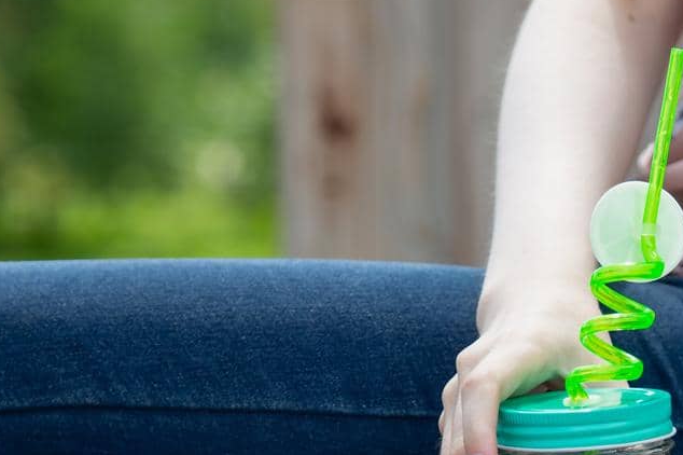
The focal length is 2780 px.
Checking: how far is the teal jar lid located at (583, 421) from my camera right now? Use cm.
108.6
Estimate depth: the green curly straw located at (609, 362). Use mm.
1131
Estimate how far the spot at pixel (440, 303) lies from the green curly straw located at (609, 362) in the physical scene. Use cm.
13.8
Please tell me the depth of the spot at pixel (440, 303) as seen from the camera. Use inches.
48.9
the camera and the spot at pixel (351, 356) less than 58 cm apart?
Nope.
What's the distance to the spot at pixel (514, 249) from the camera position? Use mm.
1190
